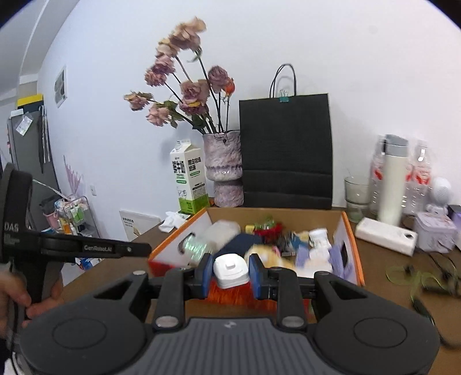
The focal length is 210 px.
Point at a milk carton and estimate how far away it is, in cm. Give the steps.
Location: (190, 180)
Endpoints: (175, 179), (204, 175)
Size in the image = sqrt((204 - 175)**2 + (179 - 175)**2) = 29 px
Real size ~ 9.1 cm
Depth = focal length * real size / size in the image = 210 * 9.1 / 29 = 65.9 cm
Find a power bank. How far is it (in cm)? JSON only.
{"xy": [386, 235], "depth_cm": 36.7}
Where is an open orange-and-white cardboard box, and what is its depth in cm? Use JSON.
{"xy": [353, 245], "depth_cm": 29.1}
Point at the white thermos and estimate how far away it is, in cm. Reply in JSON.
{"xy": [393, 179], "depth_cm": 37.6}
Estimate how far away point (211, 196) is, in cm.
74.6
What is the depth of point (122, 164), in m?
1.084
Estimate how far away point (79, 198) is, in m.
1.588
